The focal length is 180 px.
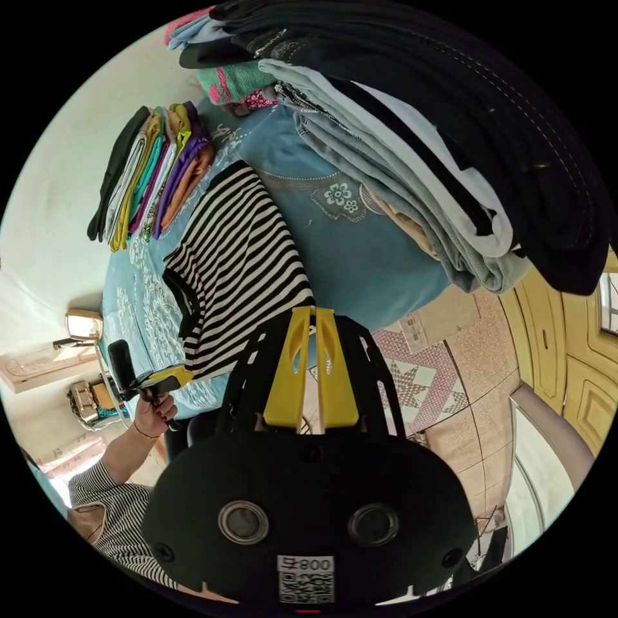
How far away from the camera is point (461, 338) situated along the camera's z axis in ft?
1.781

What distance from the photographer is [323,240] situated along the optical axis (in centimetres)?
21.6

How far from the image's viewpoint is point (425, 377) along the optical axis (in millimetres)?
618

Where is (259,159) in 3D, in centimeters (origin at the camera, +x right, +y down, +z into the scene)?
(-8.4, -26.0, 23.4)

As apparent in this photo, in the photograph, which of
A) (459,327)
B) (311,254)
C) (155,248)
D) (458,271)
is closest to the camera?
(458,271)

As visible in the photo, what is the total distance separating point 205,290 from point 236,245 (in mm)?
102

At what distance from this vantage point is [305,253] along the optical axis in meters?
0.226

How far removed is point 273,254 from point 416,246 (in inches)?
6.83

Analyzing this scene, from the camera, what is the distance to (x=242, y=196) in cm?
22.9

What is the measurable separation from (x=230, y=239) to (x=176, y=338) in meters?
0.286

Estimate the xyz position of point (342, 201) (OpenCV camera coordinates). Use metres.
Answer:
(0.042, -0.142, 0.203)

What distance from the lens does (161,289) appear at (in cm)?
36.6

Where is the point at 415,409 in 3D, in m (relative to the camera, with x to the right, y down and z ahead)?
(0.470, 0.423, 0.649)

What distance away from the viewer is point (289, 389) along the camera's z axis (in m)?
0.069

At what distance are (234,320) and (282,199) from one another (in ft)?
0.633

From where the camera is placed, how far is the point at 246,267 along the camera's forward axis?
0.241m

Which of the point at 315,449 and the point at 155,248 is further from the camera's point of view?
the point at 155,248

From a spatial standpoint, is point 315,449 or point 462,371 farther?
point 462,371

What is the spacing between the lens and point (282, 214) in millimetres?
231

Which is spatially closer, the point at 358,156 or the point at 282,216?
the point at 358,156

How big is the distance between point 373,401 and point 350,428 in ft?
0.047

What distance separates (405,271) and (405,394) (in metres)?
0.680

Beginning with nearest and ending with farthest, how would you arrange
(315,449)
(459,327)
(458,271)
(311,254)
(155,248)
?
(315,449)
(458,271)
(311,254)
(155,248)
(459,327)
